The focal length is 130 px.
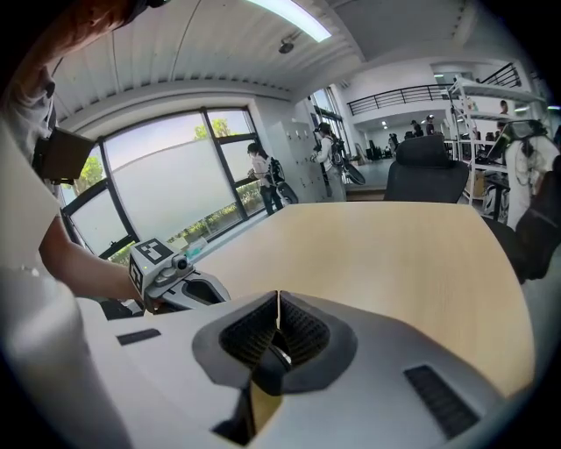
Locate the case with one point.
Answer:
[275,361]

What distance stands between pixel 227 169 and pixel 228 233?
1.117 m

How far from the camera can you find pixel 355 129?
402.3 cm

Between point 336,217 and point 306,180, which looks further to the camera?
point 306,180

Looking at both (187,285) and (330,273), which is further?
(330,273)

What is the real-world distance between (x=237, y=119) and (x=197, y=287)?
3.036 m

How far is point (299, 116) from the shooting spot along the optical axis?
272.3cm

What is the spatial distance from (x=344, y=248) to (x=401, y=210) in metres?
0.314

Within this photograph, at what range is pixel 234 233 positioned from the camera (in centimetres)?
210.0

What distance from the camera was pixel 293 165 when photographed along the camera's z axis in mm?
2242

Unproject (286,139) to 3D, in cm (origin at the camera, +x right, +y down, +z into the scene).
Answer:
(11.7, -150.3, 202.9)

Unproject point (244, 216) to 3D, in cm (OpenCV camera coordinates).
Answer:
(-65.7, -21.7, 242.8)

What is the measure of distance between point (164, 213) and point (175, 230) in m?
0.309

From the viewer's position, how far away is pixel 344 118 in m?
3.905

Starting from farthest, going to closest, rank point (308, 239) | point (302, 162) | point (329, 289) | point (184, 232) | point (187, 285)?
point (302, 162), point (184, 232), point (308, 239), point (329, 289), point (187, 285)

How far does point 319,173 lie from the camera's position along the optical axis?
2.738 meters

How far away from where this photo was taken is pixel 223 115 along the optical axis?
194.1 cm

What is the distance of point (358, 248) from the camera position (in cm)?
33.5
